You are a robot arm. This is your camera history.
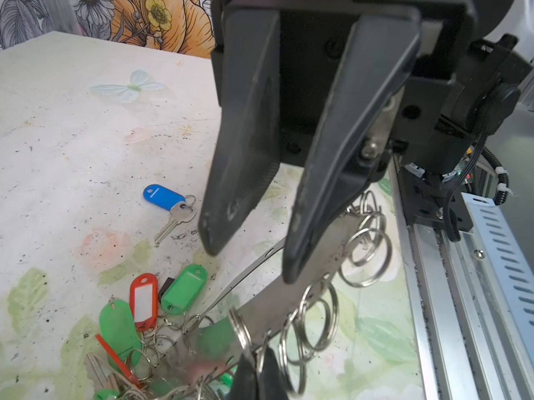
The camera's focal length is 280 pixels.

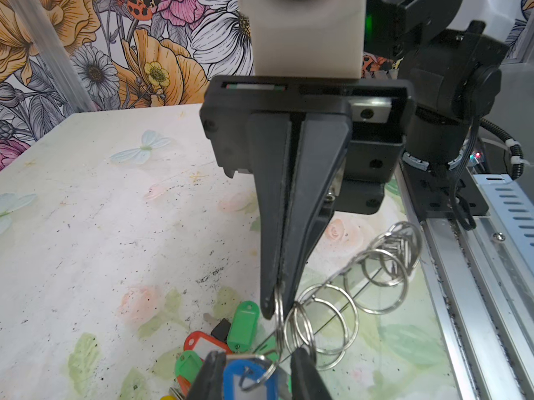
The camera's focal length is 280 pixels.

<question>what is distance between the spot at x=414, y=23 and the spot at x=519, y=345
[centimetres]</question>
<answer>Approximately 23.9 centimeters.</answer>
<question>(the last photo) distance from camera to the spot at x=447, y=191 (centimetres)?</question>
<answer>Approximately 32.5 centimeters.</answer>
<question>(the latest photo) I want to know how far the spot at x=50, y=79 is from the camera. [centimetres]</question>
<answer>Approximately 68.0 centimeters.</answer>
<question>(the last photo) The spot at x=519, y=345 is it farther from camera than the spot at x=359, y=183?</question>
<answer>Yes.</answer>
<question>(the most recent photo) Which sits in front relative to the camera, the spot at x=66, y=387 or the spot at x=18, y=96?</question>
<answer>The spot at x=66, y=387.</answer>
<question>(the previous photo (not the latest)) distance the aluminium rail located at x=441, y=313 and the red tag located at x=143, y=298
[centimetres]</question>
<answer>Approximately 25.4 centimeters.</answer>
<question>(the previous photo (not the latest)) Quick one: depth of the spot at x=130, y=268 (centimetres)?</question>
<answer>Approximately 24.1 centimeters.</answer>
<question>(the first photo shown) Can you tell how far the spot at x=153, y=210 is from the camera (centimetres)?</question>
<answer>Approximately 28.9 centimeters.</answer>
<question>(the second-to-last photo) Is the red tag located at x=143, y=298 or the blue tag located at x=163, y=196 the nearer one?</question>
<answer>The red tag.</answer>
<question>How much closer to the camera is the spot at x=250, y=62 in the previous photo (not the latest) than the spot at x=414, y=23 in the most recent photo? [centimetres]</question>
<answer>9.8 centimeters.</answer>
